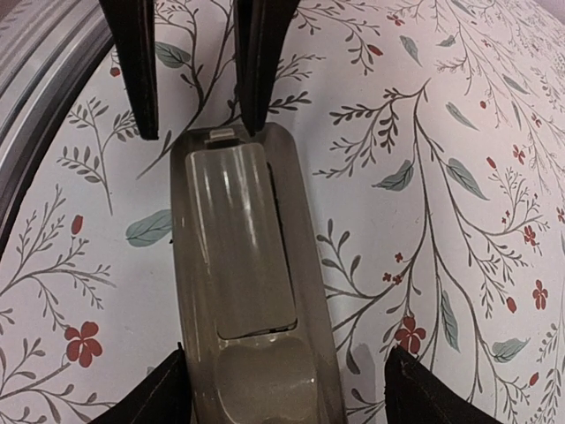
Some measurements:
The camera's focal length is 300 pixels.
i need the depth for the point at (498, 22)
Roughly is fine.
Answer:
24 cm
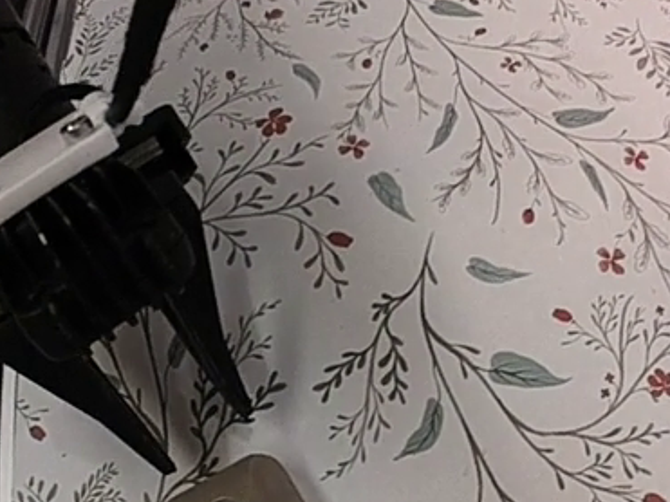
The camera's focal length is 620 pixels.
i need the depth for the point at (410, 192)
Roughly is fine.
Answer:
28 cm
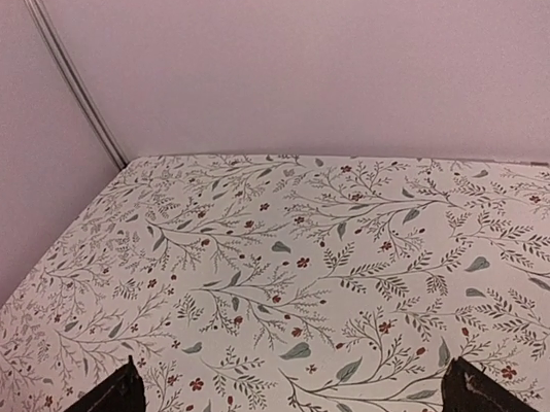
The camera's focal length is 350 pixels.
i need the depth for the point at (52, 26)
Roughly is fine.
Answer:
68 cm
